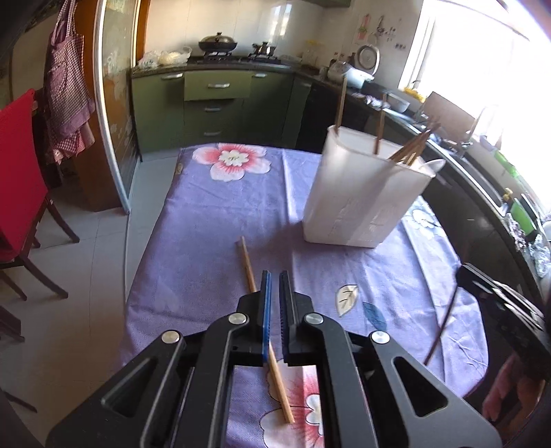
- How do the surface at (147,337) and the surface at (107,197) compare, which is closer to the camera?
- The surface at (147,337)
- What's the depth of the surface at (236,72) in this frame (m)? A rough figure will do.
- 1.18 meters
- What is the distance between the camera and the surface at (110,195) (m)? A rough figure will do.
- 1.04 meters
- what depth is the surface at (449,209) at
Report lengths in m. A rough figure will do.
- 0.62 meters
